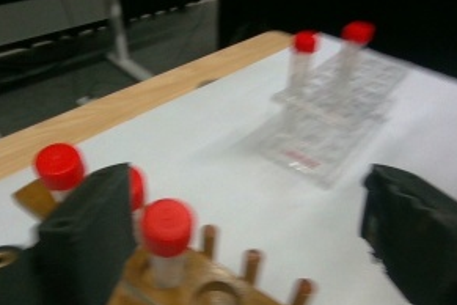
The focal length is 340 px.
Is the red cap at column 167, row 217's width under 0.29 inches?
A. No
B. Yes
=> A. No
